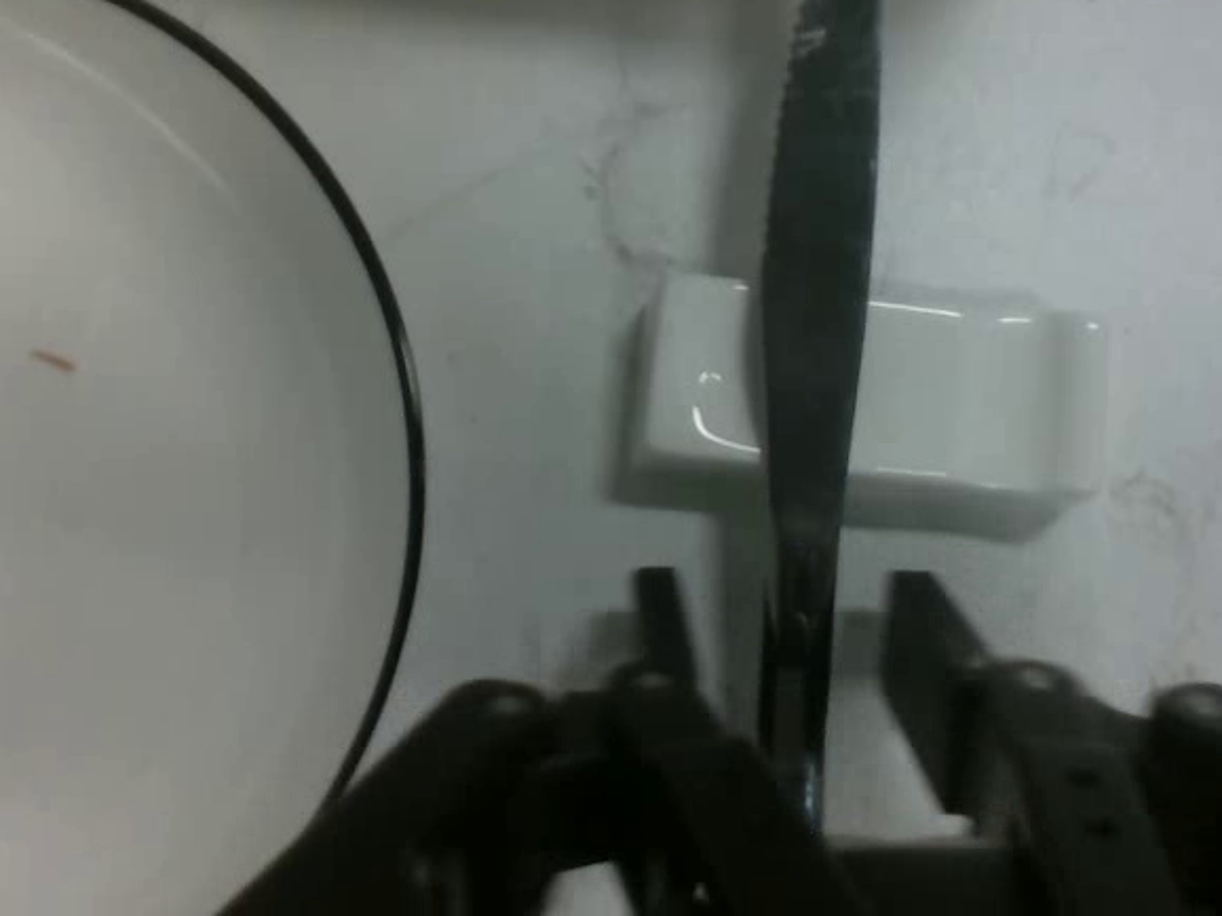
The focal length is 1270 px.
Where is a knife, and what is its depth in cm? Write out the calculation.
Location: (819, 220)
Edges: (762, 359), (859, 365)
Apparent size = √((859 − 762)² + (365 − 359)²) = 97 px
Physical size ≈ 1.5 cm
Distance from the camera = focal length × physical size / apparent size = 1270 × 1.5 / 97 = 19.6 cm
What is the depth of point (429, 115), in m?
0.224
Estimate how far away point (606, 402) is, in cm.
21.4
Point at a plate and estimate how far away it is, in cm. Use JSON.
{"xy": [163, 442], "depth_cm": 21.0}
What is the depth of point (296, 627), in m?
0.204
